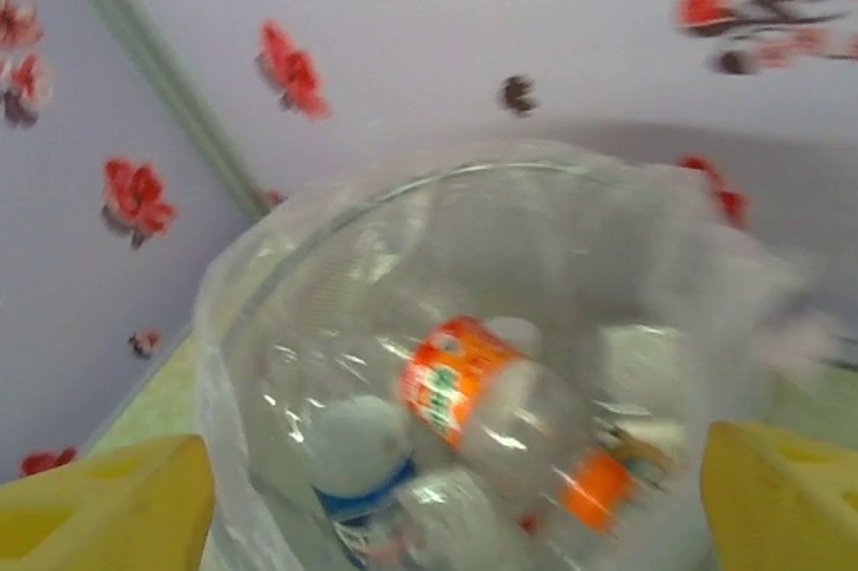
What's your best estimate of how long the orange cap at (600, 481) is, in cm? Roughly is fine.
3cm

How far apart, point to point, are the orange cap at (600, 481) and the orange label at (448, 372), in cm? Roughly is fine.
8cm

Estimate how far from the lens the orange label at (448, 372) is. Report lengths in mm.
316mm

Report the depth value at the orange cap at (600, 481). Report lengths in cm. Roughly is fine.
29cm

